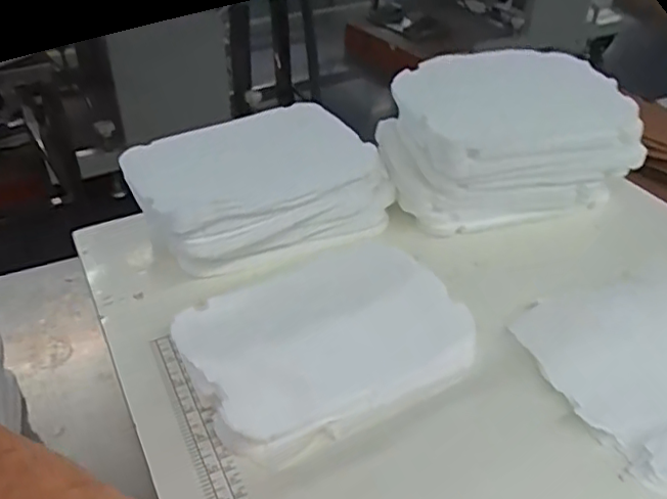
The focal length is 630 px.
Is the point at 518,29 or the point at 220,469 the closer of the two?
the point at 220,469

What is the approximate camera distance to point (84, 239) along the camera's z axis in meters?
0.570

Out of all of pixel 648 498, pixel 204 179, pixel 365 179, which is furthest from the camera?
pixel 204 179

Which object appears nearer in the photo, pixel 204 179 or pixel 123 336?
pixel 123 336

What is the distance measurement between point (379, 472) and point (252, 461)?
7.7 centimetres

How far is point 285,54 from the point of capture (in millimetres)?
2077

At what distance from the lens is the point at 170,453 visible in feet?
1.645

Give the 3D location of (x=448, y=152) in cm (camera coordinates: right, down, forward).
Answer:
(9.1, -7.6, 49.9)

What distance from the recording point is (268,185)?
2.194ft

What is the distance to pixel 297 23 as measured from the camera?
195.6cm

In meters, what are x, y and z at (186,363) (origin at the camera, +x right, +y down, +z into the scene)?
(-0.095, 0.074, 0.409)

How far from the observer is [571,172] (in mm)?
543

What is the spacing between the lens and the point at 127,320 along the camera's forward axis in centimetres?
48.9

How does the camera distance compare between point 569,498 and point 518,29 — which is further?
point 518,29

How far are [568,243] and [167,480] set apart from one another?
387 mm

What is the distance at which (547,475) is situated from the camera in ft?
1.270

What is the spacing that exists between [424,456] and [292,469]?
0.082 metres

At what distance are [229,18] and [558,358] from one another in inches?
54.69

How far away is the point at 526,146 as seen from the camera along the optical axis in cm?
50.9

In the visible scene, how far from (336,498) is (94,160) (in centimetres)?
132.1

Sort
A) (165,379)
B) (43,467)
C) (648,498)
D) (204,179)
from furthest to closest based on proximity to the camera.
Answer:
1. (204,179)
2. (165,379)
3. (648,498)
4. (43,467)

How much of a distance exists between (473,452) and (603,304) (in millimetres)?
169

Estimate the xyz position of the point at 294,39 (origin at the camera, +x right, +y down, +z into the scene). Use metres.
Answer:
(-0.128, -0.682, 2.055)
